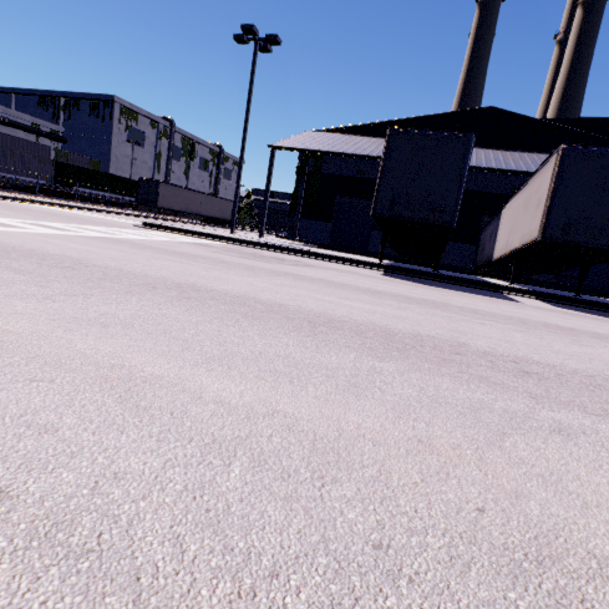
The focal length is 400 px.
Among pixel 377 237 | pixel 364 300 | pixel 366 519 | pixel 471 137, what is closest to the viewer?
pixel 366 519

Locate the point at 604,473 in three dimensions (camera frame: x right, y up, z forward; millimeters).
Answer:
(1353, -763, 1802)

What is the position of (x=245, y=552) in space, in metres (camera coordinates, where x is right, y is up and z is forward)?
(-0.15, -0.64, 1.04)

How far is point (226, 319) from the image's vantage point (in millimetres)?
3493

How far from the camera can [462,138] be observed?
39.5 ft

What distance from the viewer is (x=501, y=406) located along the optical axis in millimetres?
2452

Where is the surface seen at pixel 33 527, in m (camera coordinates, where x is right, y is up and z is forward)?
(-0.68, -0.56, 1.00)

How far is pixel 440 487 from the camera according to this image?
1.48m

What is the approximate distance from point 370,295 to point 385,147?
772 cm

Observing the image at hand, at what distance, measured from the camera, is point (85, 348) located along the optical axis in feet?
7.44

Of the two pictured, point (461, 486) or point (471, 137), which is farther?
point (471, 137)

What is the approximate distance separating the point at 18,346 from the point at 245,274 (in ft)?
16.1

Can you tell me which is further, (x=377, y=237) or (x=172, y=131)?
(x=172, y=131)

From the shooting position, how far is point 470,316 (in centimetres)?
629

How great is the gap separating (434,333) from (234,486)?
3.59m

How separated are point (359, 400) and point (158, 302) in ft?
7.70

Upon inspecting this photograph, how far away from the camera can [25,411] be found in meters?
1.52

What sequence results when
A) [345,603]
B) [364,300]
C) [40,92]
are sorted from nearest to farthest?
[345,603] < [364,300] < [40,92]

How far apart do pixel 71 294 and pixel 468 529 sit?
346 centimetres

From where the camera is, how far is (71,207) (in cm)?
2796

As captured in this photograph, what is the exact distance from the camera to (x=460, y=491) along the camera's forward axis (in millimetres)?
1474

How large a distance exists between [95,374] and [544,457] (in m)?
2.18

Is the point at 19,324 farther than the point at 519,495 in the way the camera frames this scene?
Yes
